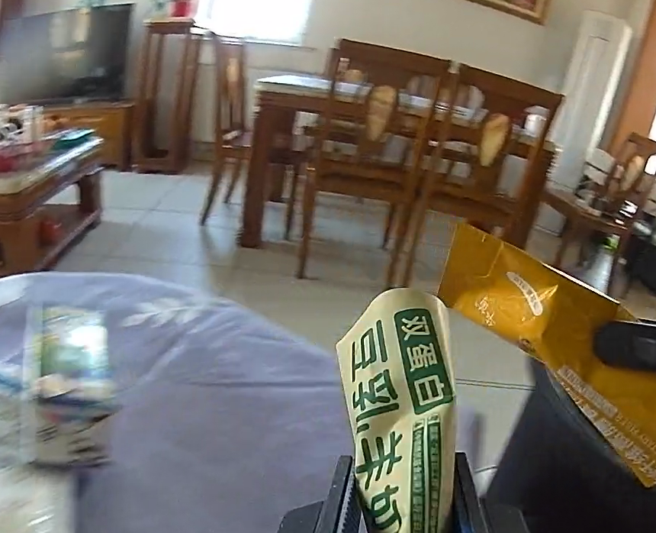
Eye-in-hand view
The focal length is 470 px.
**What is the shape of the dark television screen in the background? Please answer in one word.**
Rectangular

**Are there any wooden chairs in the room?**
Yes, there are several wooden chairs in the room.

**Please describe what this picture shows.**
A gripper holds a pale wrapper with green printing in a tiled room furnished with wooden tables and chairs, with a lavender-covered surface and an orange-yellow packet nearby.

**Distance, pixel x=587, y=251 to the pale green-printed wrapper near x=406, y=456? Roughly is fine.**
Straight line: 3238 mm.

